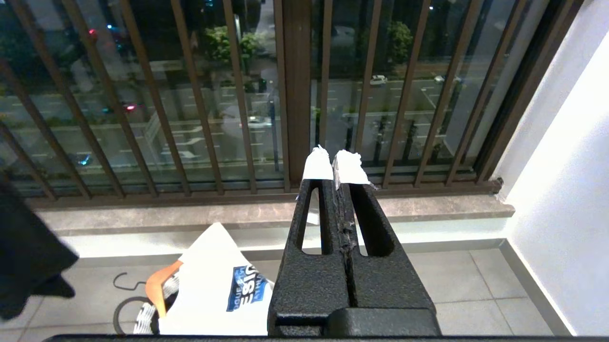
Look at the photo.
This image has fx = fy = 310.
> the surface at <109, 193> or the surface at <304, 94> nearer to camera
A) the surface at <304, 94>
B) the surface at <109, 193>
A)
> Quick one: depth of the laundry basket at <142, 320>?
A) 37.1 centimetres
B) 85.0 centimetres
C) 56.2 centimetres
D) 24.6 centimetres
B)
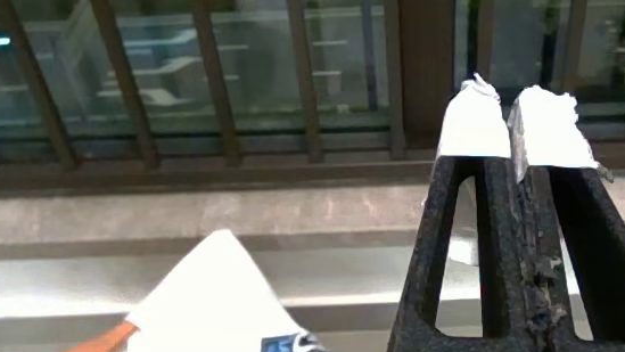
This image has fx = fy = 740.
> the surface at <16, 108> or the surface at <211, 239> nearer to camera
A) the surface at <211, 239>
B) the surface at <16, 108>
A)
> Quick one: depth of the surface at <422, 59>?
A) 286.6 centimetres
B) 102.3 centimetres
C) 171.2 centimetres
B)
